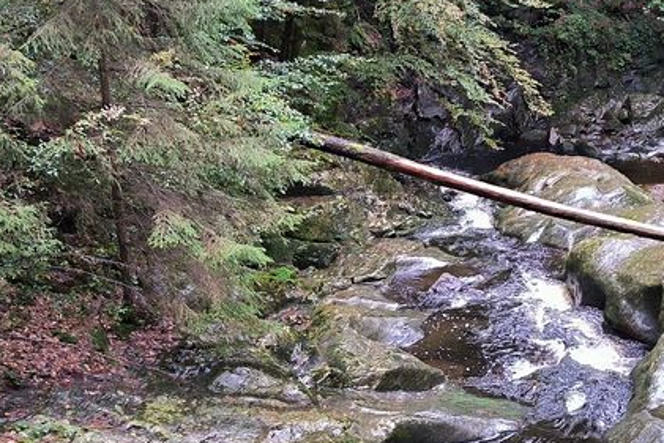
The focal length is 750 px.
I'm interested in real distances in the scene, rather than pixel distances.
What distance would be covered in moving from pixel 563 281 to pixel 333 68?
5133 mm

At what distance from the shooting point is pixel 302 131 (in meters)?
9.11

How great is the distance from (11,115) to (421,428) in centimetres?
543

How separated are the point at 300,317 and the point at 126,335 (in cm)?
296

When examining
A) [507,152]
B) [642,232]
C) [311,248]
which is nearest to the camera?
[642,232]

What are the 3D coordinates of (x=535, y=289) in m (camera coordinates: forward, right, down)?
(12.45, 3.26, 1.12)

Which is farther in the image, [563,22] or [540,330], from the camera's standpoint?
[563,22]

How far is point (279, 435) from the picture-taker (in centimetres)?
721

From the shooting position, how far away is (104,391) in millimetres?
7430

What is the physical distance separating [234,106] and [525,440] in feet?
15.9

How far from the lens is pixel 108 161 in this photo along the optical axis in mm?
7301

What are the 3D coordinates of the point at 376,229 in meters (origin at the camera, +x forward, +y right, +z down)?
(14.68, 0.83, 0.17)

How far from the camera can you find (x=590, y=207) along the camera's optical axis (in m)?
14.4

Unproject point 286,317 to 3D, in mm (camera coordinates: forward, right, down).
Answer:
(10863, -679, 1411)

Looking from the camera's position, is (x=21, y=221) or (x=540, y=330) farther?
(x=540, y=330)

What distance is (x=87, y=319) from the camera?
8389 millimetres

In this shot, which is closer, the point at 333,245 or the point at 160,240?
the point at 160,240

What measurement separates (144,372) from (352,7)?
10608 mm

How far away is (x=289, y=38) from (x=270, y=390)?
384 inches

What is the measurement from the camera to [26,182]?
7.08 meters

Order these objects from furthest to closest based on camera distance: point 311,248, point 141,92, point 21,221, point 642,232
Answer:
point 311,248 > point 642,232 > point 141,92 > point 21,221

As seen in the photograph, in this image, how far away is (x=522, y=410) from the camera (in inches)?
355

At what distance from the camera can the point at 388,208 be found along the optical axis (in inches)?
607
